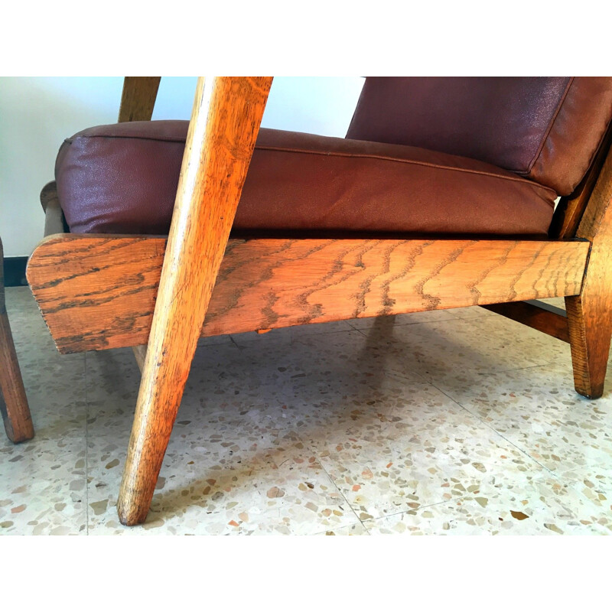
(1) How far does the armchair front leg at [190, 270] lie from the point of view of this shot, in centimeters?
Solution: 69.8
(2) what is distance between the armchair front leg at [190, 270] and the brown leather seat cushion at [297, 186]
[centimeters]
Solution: 16.5
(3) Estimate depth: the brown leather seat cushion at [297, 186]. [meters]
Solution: 0.791
